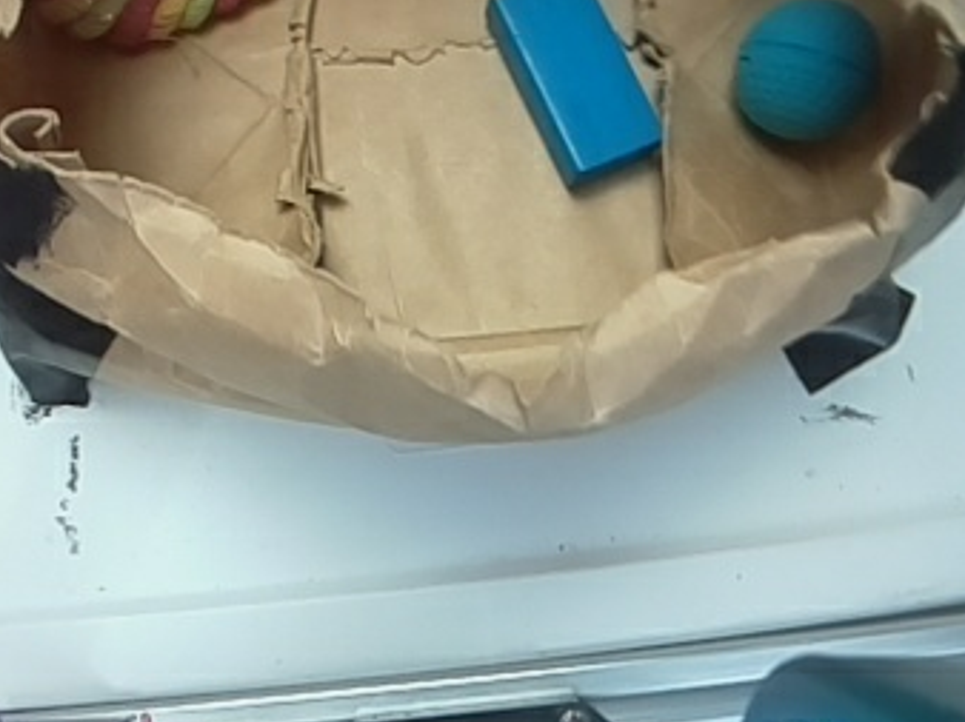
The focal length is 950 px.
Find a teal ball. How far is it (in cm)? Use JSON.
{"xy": [806, 69], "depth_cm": 25.4}
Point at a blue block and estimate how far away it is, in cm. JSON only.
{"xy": [572, 69], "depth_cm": 27.3}
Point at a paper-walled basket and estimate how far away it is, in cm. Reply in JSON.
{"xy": [426, 358], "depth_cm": 15.6}
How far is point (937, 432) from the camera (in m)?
0.28
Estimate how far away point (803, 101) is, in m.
0.26
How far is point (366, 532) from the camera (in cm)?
28.4
